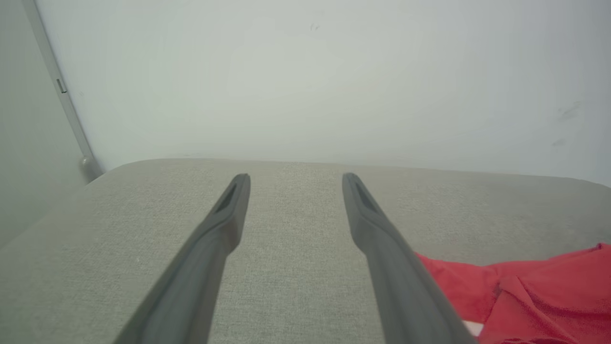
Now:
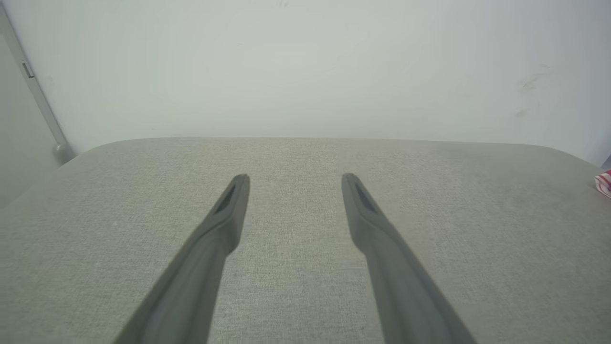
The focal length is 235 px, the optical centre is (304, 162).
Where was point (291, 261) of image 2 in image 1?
[323, 318]
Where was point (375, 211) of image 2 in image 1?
on the gripper
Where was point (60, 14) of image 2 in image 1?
[96, 34]
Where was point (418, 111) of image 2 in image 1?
[447, 138]
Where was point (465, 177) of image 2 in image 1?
[506, 220]
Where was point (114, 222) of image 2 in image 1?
[137, 258]
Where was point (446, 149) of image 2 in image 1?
[481, 184]
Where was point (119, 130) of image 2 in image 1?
[143, 146]
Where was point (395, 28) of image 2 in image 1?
[425, 56]
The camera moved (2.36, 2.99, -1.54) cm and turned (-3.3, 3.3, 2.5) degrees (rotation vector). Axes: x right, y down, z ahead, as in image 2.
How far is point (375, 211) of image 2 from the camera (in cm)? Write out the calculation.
Same point in image 1: it moves with the camera, so can't triangulate
Depth by eye ≈ 8.1 cm
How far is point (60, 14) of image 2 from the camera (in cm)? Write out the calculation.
Same point in image 1: (96, 34)
Lens distortion: too large to triangulate
Depth by eye ≈ 51.9 cm
